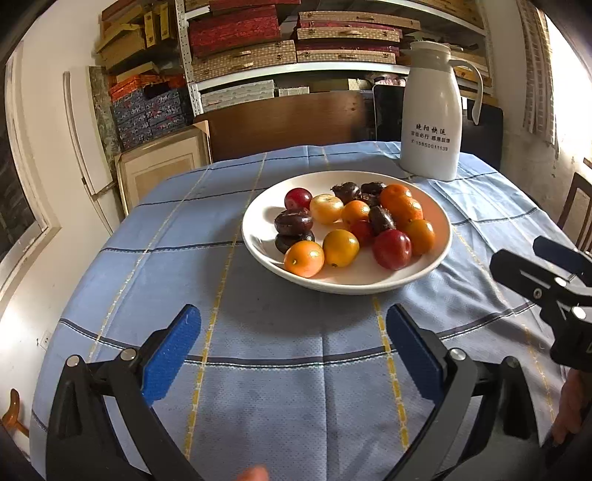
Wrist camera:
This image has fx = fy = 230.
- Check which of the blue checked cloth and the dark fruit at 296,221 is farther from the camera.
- the dark fruit
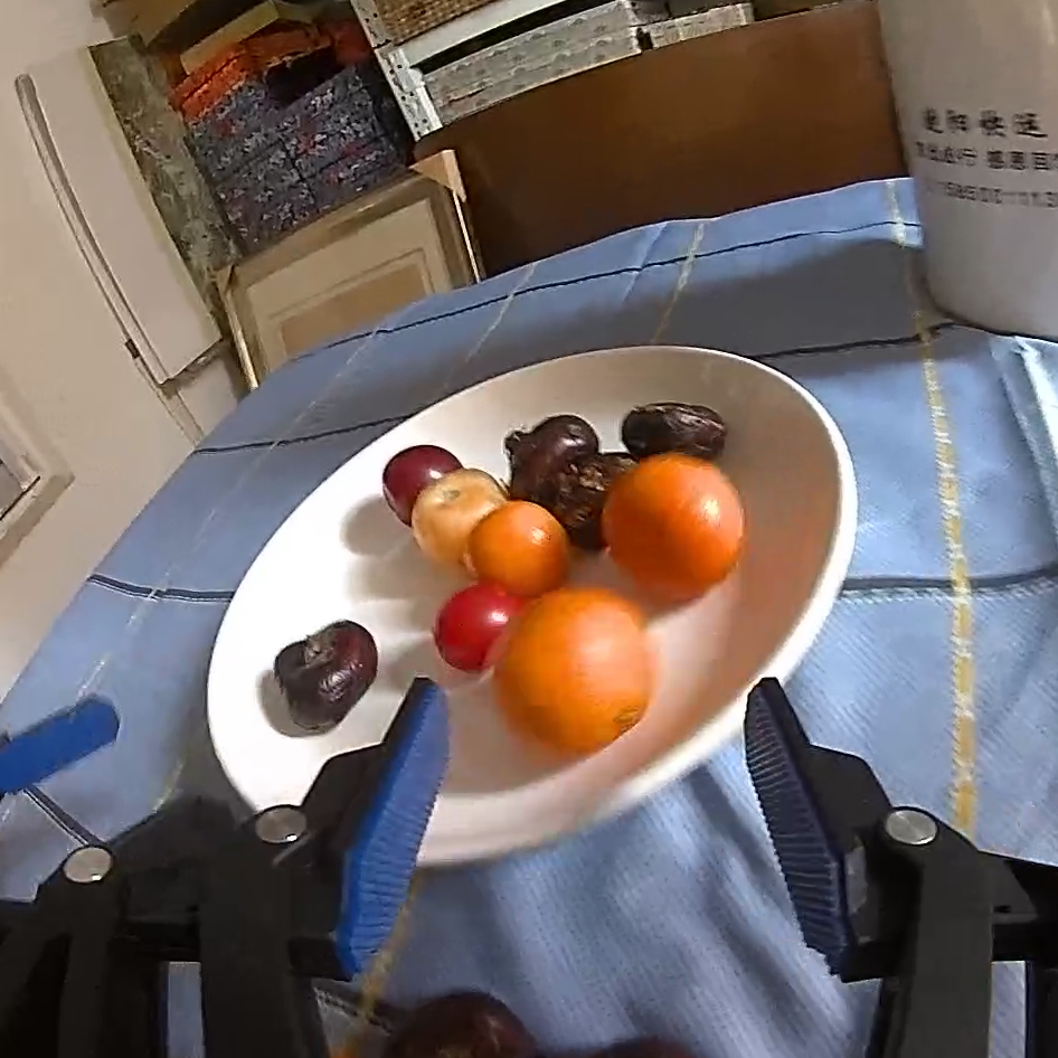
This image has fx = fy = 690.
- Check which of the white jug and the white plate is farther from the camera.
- the white plate
